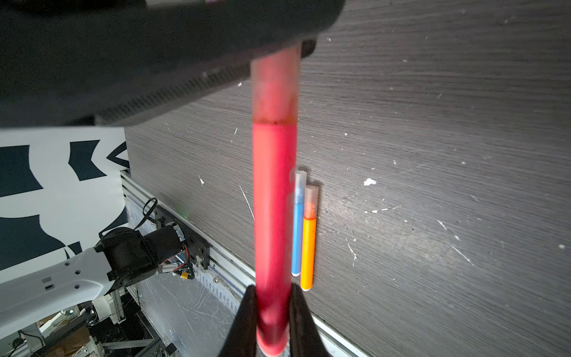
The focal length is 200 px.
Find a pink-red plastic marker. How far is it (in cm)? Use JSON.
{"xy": [274, 124], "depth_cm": 5.9}
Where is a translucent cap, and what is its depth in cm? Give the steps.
Location: (312, 190)
Endpoints: (309, 219), (312, 185)
Apparent size = √((312 - 309)² + (219 - 185)²) = 34 px
Real size ≈ 3.8 cm
Distance from the camera = focal length · real size / apparent size = 200 · 3.8 / 34 = 22.4 cm
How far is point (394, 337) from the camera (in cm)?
21.9
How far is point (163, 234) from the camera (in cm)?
42.0
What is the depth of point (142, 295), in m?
0.776
